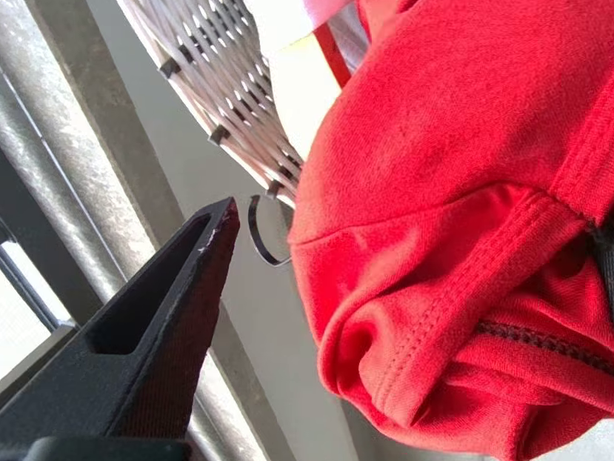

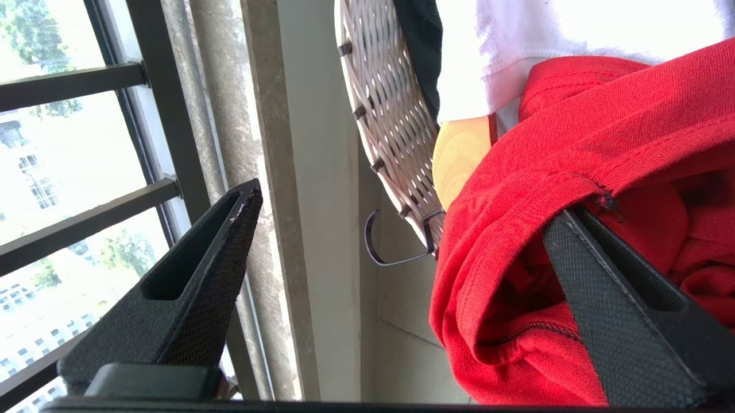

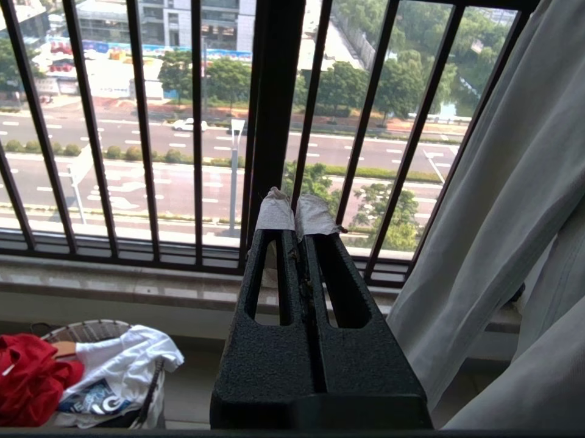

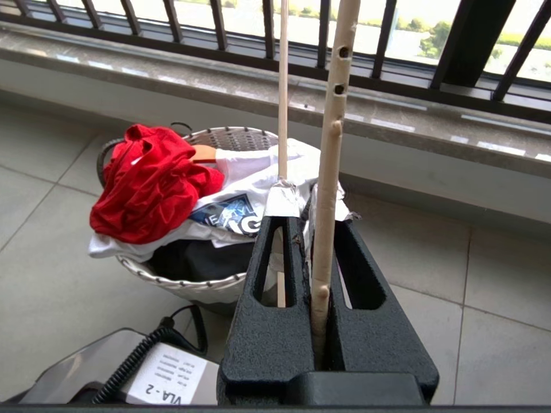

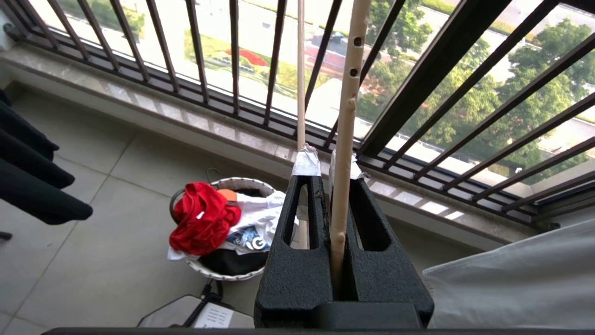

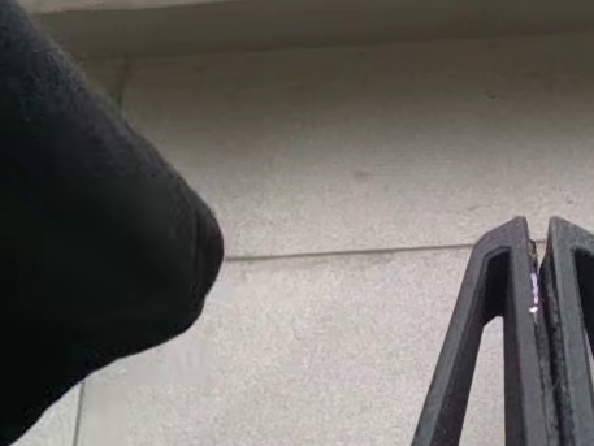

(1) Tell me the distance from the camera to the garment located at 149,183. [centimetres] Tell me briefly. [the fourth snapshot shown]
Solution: Roughly 58.5 cm from the viewpoint.
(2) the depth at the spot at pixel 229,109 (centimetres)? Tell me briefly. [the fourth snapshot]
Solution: 95.2 cm or so.
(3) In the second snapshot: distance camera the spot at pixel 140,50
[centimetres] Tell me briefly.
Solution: 34.1 cm or so.
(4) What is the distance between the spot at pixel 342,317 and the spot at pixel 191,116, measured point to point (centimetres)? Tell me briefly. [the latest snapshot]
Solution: About 27.9 cm apart.
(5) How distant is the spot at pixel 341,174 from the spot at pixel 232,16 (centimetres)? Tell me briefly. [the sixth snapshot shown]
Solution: About 19.6 cm, straight-line.
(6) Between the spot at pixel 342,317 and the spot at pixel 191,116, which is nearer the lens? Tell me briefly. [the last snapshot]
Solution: Going with the spot at pixel 342,317.
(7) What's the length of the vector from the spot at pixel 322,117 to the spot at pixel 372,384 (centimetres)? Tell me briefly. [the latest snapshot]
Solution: Close to 28.8 cm.
